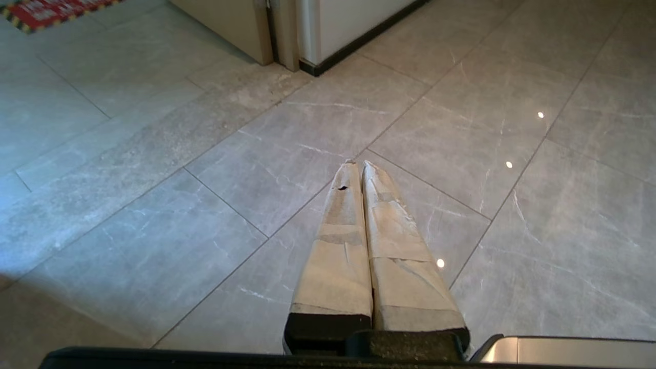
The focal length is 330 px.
### Estimate the camera's range to pixel 592,247.
around 83.3 cm

### Between pixel 322,180 and pixel 501,24, which is further from where the shot was taken?
pixel 501,24

### Pixel 403,33 or pixel 428,204: which one is nearer the camera?
pixel 428,204

### Estimate how far from the lens pixel 175,196 is.
around 93.4 cm

### What depth does the camera see pixel 42,298 at?
around 76.2 cm

### Taking depth into account, what's the distance between pixel 42,298 and pixel 592,247?
around 133.5 cm

### Can you estimate how far pixel 501,24 is from pixel 322,180?
around 124.1 cm

### Pixel 175,196 is how far from pixel 403,33?
around 119.5 cm

